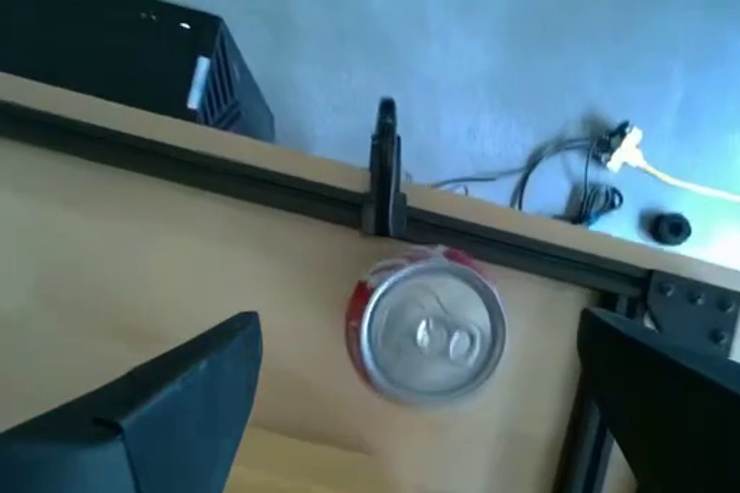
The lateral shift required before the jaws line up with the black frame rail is 5.9 inches right.
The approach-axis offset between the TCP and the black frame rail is 6.6 inches.
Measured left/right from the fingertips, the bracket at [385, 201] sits 0.3 inches left.
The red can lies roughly 3.0 inches from the fingertips.
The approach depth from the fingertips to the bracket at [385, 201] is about 6.9 inches.
